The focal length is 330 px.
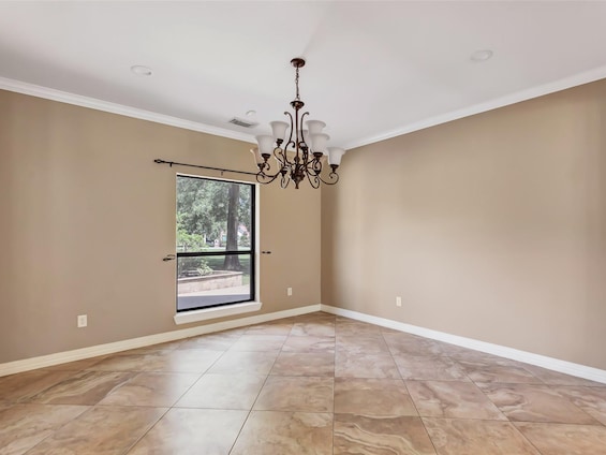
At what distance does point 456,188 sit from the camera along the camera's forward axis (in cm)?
372

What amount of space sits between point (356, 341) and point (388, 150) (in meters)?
2.49

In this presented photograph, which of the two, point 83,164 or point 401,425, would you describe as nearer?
point 401,425

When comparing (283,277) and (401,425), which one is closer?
(401,425)

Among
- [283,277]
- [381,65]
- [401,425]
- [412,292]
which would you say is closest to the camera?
[401,425]

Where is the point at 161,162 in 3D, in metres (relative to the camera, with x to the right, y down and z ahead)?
(-1.61, -0.74, 3.81)

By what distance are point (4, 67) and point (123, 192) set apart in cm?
135

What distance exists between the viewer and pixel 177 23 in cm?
219

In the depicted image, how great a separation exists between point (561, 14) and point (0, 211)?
177 inches

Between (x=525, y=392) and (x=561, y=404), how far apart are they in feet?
0.76

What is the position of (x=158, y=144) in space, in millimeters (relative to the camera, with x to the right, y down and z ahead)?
(-1654, -950, 3824)

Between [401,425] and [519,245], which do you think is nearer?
[401,425]

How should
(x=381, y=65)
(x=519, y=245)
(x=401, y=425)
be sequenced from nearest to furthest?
(x=401, y=425) → (x=381, y=65) → (x=519, y=245)

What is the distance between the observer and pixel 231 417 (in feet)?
7.30

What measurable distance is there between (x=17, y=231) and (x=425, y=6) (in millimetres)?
3703

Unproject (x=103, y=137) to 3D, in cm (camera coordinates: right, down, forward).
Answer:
(-206, -92, 347)

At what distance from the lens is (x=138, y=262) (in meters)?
3.68

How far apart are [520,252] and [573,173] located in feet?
2.72

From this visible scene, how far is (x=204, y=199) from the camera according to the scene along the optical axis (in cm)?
428

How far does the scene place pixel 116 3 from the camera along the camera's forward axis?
2.01 meters

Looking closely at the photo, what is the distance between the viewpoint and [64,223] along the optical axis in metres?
3.24

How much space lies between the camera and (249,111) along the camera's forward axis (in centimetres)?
367

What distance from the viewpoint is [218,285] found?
4384 mm
